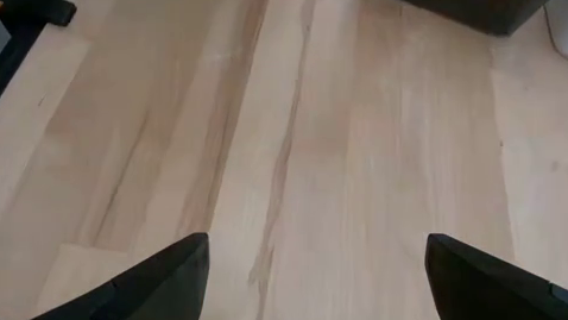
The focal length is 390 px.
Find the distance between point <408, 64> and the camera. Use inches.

15.1 inches

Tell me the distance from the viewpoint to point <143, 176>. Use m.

0.285 meters

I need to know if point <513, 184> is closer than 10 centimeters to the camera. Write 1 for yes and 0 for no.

0

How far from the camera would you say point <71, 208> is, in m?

0.265 meters

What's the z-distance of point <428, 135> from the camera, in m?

0.344 meters

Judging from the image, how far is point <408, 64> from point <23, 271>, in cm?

36.2 centimeters

